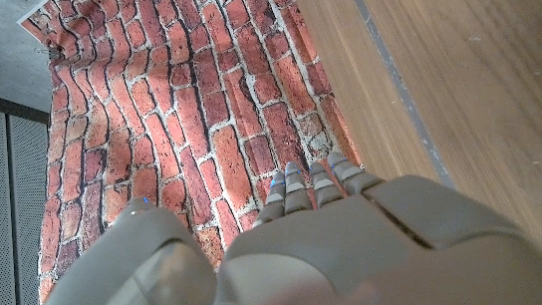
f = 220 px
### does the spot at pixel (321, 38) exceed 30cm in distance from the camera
yep

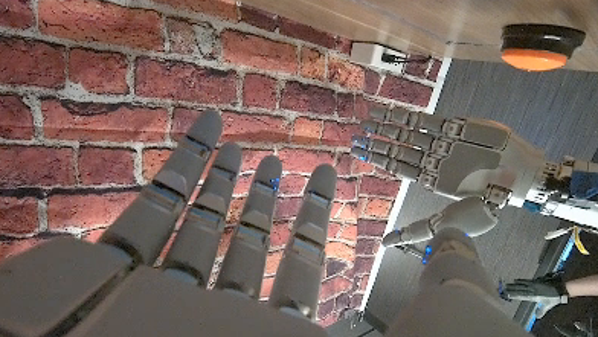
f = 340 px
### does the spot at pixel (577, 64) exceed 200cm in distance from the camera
nope

